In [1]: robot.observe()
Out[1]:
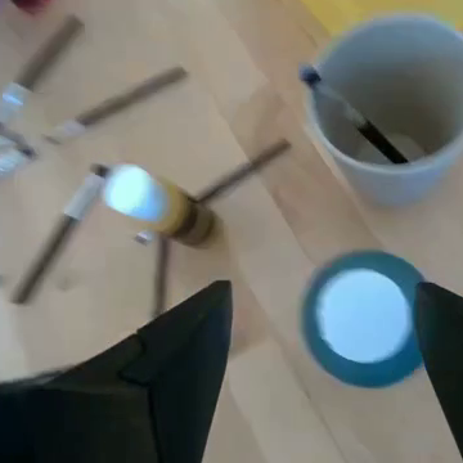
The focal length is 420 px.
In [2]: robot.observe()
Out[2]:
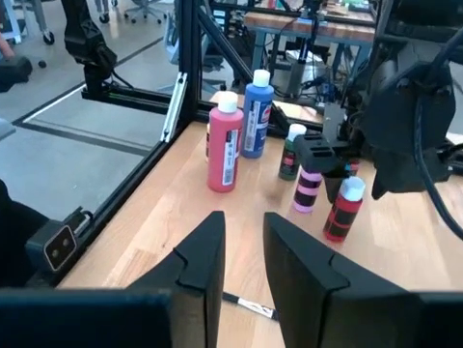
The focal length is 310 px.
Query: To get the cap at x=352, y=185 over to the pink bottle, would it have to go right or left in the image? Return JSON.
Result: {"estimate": "left"}
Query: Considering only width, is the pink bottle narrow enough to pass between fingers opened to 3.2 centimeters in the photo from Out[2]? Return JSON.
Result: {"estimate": false}
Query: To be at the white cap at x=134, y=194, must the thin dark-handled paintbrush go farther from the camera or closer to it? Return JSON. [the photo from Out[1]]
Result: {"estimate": "closer"}
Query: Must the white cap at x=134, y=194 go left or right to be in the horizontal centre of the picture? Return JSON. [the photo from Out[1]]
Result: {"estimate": "right"}
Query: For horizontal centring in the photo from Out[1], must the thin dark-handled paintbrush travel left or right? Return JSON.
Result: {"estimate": "right"}
